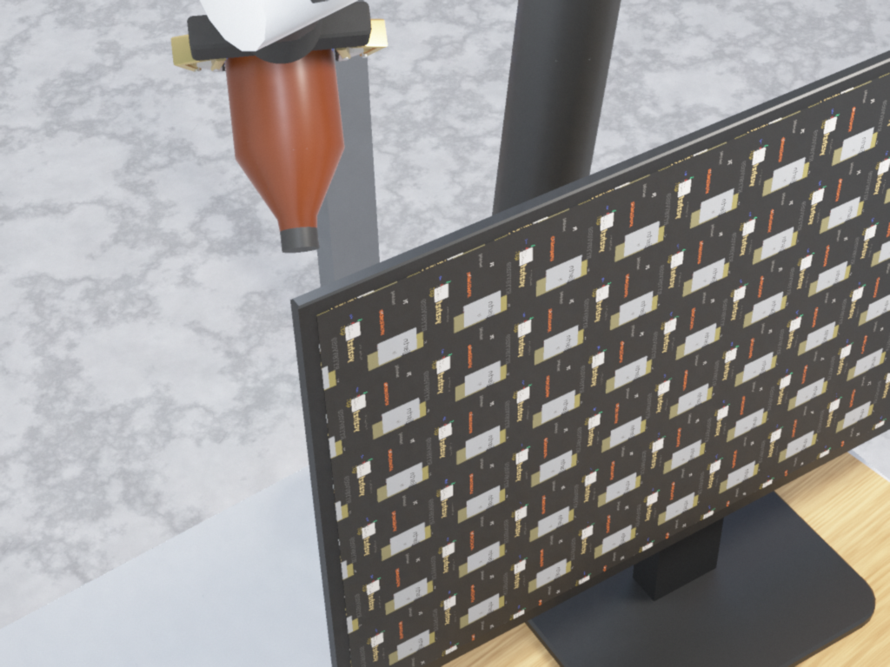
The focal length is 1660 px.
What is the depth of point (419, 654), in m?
1.014
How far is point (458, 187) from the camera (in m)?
2.921
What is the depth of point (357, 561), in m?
0.921
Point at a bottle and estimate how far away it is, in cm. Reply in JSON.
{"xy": [288, 137], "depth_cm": 128.7}
